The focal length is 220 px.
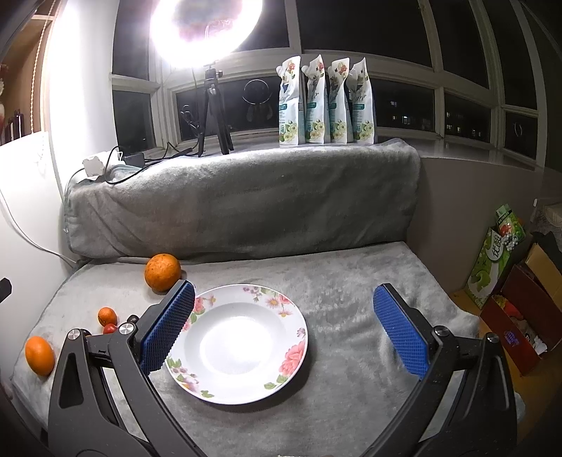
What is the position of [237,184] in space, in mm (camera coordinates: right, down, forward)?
(-73, -61, 346)

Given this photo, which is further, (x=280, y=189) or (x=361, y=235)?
(x=361, y=235)

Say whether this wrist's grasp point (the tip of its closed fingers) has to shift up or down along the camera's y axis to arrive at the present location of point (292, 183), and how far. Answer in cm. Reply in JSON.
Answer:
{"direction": "up", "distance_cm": 9.9}

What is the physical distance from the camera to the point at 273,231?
1.275ft

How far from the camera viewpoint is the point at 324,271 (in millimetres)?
358

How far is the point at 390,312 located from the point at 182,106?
1255 mm

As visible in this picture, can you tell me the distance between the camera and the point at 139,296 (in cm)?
31.9

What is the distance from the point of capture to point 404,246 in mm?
383

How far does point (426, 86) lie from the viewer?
885 mm

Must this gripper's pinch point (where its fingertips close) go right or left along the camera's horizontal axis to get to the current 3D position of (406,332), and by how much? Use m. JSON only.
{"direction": "right", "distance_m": 0.051}

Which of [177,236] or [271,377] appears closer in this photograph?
[271,377]

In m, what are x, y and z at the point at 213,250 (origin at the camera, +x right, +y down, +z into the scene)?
(-0.133, 0.056, 0.398)

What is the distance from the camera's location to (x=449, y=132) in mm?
1001

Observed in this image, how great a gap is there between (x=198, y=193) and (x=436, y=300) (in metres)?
0.419

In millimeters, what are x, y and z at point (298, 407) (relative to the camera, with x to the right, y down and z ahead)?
(16, 187, 158)

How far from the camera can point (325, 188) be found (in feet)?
1.182

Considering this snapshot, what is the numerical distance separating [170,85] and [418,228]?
123.5cm

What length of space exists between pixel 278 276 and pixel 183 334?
0.607ft

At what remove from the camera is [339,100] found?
449 mm

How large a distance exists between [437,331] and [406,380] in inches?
7.01

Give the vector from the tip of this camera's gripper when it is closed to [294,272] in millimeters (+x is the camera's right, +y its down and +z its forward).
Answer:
(19, 50, 235)

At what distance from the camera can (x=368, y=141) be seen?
1.595ft

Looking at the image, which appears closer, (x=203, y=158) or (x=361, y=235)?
(x=203, y=158)

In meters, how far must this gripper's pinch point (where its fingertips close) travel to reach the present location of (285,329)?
0.147

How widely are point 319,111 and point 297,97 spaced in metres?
0.063

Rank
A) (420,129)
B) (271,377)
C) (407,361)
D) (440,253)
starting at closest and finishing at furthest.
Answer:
(407,361) < (271,377) < (440,253) < (420,129)

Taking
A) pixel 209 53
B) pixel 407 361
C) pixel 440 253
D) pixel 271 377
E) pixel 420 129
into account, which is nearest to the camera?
pixel 407 361
